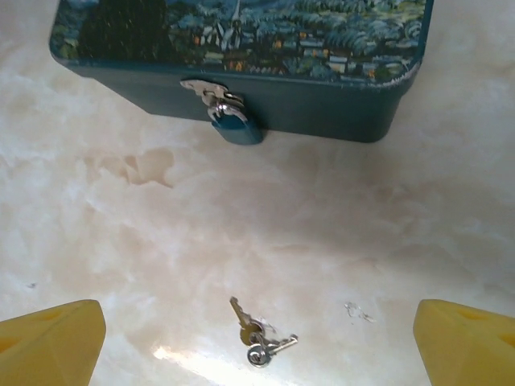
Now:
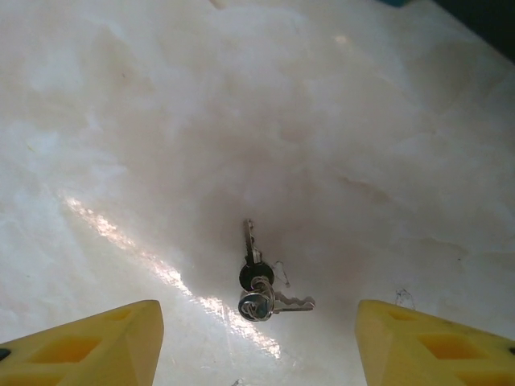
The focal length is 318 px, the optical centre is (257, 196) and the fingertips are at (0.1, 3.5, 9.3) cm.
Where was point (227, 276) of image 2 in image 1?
[233, 342]
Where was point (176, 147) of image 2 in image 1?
[177, 272]
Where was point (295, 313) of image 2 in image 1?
[287, 349]
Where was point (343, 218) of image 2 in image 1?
[287, 272]
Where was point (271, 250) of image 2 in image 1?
[254, 312]
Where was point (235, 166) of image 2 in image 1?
[213, 268]
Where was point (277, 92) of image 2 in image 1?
[218, 215]
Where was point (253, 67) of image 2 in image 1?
[200, 208]
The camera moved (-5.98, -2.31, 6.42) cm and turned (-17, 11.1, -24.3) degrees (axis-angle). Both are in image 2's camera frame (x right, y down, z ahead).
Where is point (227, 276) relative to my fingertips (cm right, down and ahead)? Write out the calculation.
Match in image 1: (233, 342)
Lens distortion: small
Corrected for the turn = (233, 342) rotated by (17, -11.1, 24.3) degrees = (137, 211)
Disparity in x = 137 - 227 = -90 px
Pixels from centre = 137 - 257 = -120 px
Depth = (focal length * move right - pixels from centre * move ahead) / disparity = (318 * (-5.98) - (-120) * 6.42) / (-90) = (-1901.64 - (-770.4)) / (-90) = -1131.24 / (-90) = 12.6 cm
Right of the camera = (x - centre x) * depth / focal length = (227 - 257) * 12.6 / 318 = -1.2 cm
Down from the camera = (y - centre y) * depth / focal length = (276 - 196) * 12.6 / 318 = 3.2 cm
From the fingertips = (right, down, depth) - fingertips = (-1.2, 3.2, 12.6) - (0.1, 3.5, 9.3) = (-1.3, -0.3, 3.3) cm
Is that point where the fingertips would close? no
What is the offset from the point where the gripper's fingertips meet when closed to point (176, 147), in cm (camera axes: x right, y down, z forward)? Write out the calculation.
Match in image 1: (177, 272)
Lens distortion: small
Corrected for the turn = (177, 272) rotated by (17, -11.1, 24.3) degrees = (104, 125)
Disparity in x = 104 - 176 = -72 px
Pixels from centre = 104 - 257 = -153 px
Depth = (focal length * move right - pixels from centre * move ahead) / disparity = (318 * (-5.98) - (-153) * 6.42) / (-72) = (-1901.64 - (-982.26)) / (-72) = -919.38 / (-72) = 12.8 cm
Right of the camera = (x - centre x) * depth / focal length = (176 - 257) * 12.8 / 318 = -3.3 cm
Down from the camera = (y - centre y) * depth / focal length = (147 - 196) * 12.8 / 318 = -2.0 cm
From the fingertips = (right, down, depth) - fingertips = (-3.3, -2.0, 12.8) - (0.1, 3.5, 9.3) = (-3.4, -5.5, 3.5) cm
Is that point where the fingertips would close? no
